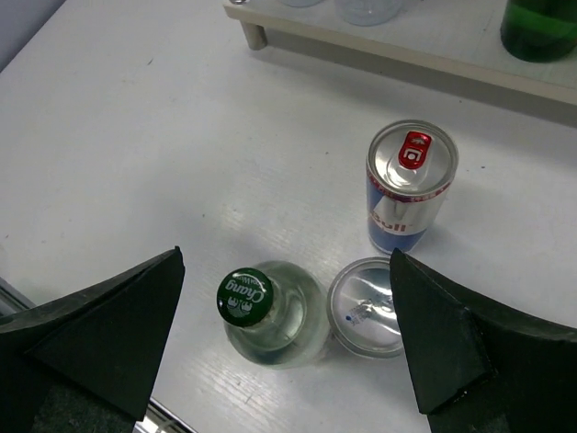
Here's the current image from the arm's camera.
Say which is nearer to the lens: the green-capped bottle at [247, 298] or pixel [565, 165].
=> green-capped bottle at [247, 298]
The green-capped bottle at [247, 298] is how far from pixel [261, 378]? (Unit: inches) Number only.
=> 7.3
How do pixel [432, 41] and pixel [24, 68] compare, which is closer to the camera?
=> pixel [432, 41]
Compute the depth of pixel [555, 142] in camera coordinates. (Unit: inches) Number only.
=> 12.8
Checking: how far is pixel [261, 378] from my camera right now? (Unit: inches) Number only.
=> 12.1
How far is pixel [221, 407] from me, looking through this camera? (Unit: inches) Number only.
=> 12.0
